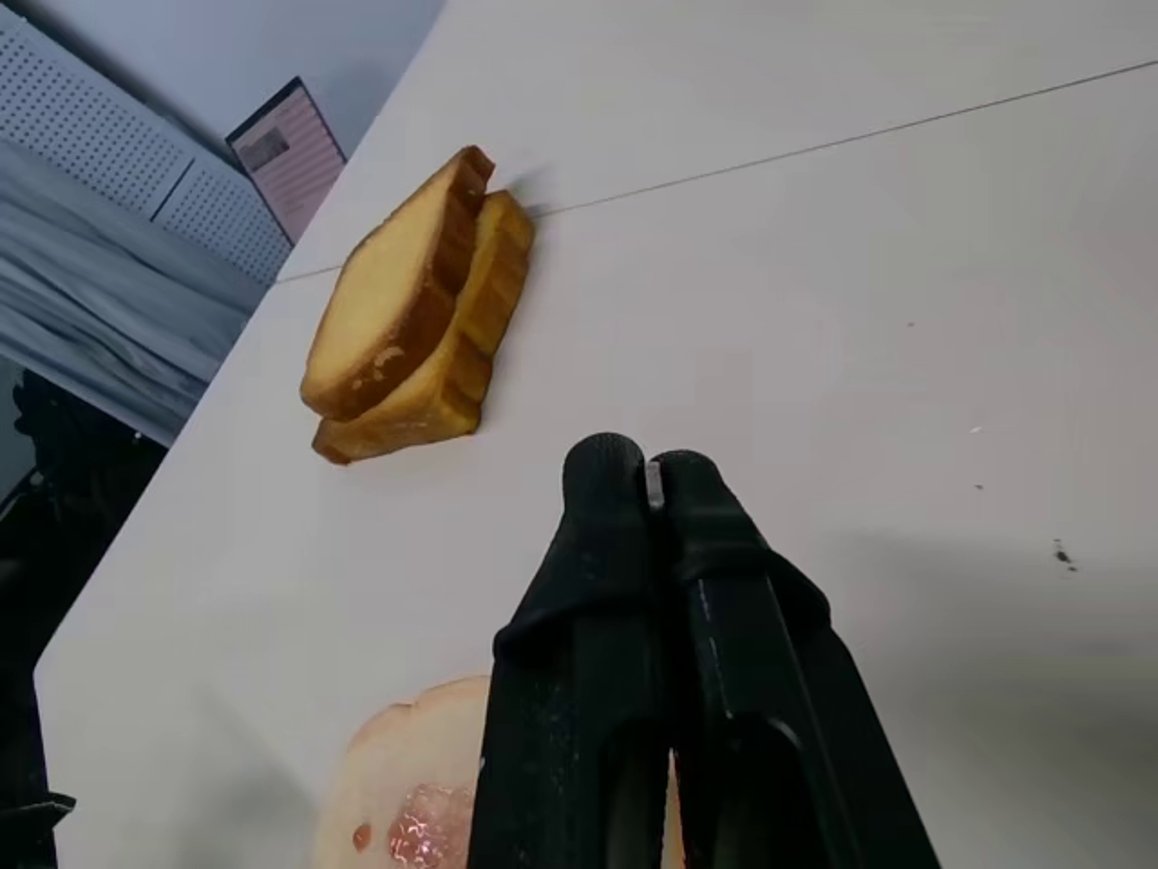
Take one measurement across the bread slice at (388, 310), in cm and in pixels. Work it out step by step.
Real size ~ 15.0 cm
Opposite edges: (335, 417), (470, 147)
Size in pixels = sqrt((470 - 335)**2 + (417 - 147)**2) = 302 px
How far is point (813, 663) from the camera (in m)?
0.064
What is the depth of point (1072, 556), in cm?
13.3
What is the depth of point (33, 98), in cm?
112.0
